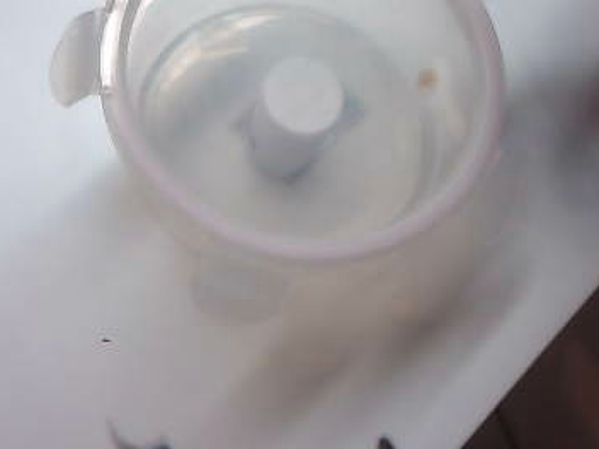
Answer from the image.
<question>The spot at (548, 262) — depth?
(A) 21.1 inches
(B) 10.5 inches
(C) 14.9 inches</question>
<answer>(C)</answer>
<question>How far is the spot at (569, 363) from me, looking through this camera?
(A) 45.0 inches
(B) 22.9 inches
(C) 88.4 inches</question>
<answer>(A)</answer>
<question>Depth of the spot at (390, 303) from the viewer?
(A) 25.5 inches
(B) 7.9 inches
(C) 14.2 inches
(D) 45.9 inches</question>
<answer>(C)</answer>
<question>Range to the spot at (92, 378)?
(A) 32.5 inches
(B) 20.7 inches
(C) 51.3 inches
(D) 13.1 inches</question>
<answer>(D)</answer>
